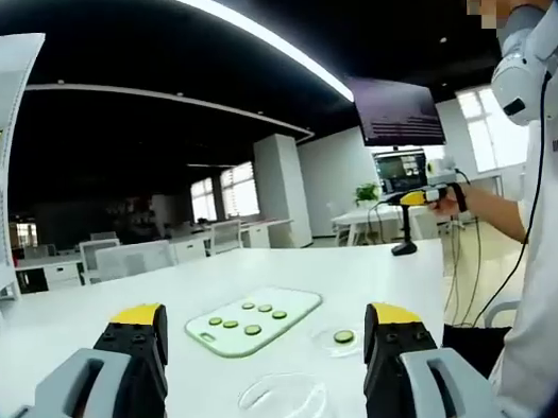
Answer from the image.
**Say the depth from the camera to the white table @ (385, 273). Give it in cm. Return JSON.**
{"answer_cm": 56}

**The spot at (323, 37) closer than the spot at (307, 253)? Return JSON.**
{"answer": false}

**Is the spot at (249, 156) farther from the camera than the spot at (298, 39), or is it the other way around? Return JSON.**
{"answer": "spot at (249, 156)"}

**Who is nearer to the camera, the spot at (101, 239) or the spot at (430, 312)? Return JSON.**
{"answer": "spot at (430, 312)"}

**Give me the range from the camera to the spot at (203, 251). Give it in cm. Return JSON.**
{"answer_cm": 264}

